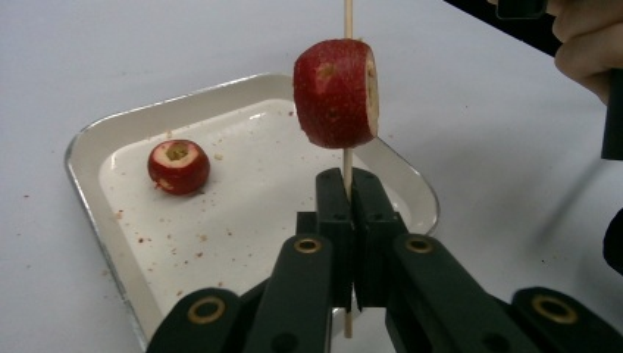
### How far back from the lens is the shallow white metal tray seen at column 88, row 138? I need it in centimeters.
16.2 centimeters.

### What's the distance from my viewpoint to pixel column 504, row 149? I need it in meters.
0.239 meters.

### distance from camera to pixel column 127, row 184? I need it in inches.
6.4 inches.

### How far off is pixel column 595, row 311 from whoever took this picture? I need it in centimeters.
16.2 centimeters.

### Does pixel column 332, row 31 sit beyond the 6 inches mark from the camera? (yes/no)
Yes.

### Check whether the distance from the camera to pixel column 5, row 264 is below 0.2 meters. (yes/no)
Yes.

